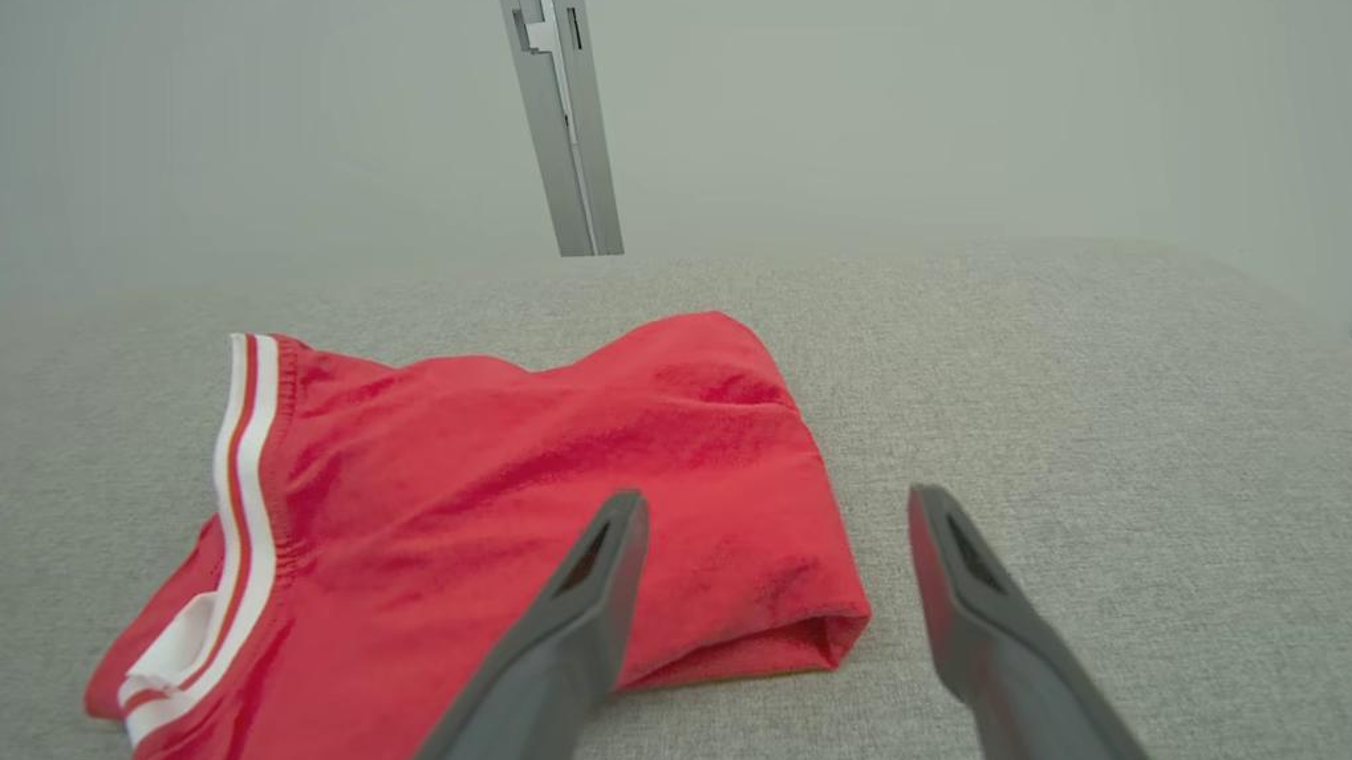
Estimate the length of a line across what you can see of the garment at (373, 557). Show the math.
Real size ≈ 22.5 cm
Opposite edges: (110, 649), (797, 411)
Apparent size = sqrt((797 - 110)^2 + (649 - 411)^2) = 727 px
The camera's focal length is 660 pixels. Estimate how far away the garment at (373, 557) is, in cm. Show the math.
Distance = focal length * real size / apparent size = 660 * 22.5 / 727 = 20.4 cm
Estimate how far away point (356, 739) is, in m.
0.16
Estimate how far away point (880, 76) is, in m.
0.66
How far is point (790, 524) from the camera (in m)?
0.19
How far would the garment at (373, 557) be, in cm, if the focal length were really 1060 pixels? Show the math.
Distance = focal length * real size / apparent size = 1060 * 22.5 / 727 = 32.8 cm
